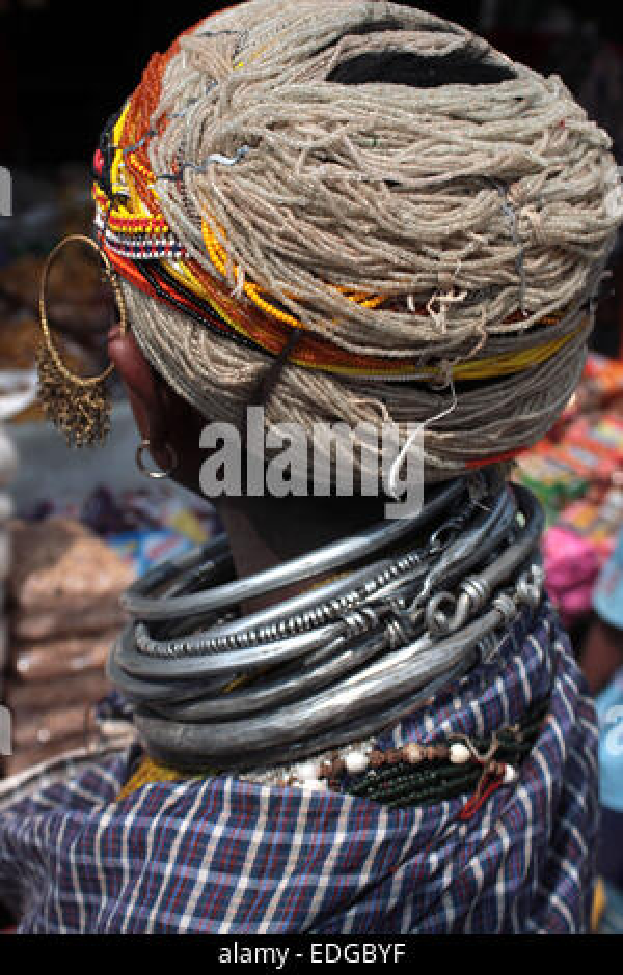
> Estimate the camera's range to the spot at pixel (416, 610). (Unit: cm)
45.1 cm.
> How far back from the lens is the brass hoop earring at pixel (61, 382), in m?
0.477 m.
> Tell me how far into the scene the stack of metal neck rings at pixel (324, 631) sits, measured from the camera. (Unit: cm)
44.5 cm.
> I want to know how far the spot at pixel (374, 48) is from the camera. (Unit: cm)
42.7 cm.
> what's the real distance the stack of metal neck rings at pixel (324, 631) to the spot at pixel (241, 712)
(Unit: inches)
1.7 in.
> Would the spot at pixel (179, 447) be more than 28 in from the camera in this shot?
No.
